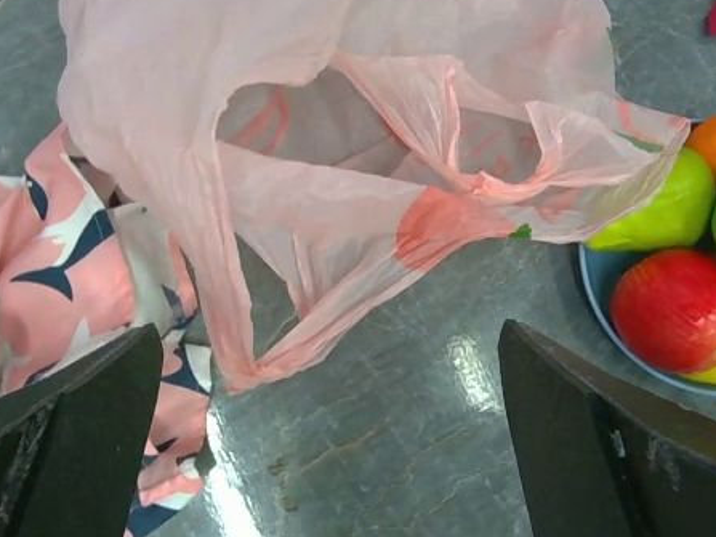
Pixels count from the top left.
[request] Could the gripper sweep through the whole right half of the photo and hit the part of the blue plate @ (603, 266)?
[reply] yes
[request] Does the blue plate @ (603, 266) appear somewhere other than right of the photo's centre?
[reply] no
